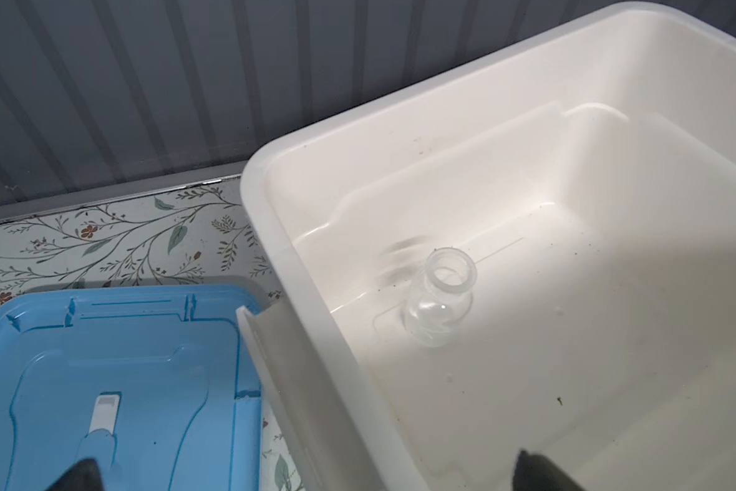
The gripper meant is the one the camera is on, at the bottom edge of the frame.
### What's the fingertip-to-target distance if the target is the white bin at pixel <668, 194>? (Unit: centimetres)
That's about 36.2 cm.

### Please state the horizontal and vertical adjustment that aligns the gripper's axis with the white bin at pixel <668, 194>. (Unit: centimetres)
You'd move 27.5 cm to the right and 2.6 cm down.

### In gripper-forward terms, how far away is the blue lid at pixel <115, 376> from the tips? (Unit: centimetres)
Something like 19.9 cm.

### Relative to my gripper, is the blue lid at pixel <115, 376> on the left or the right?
Pretty sure it's left.

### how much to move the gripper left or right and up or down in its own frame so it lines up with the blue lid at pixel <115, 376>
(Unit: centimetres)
To line the gripper up with the blue lid at pixel <115, 376> in its own frame, it should move 15.4 cm to the left and 15.7 cm down.

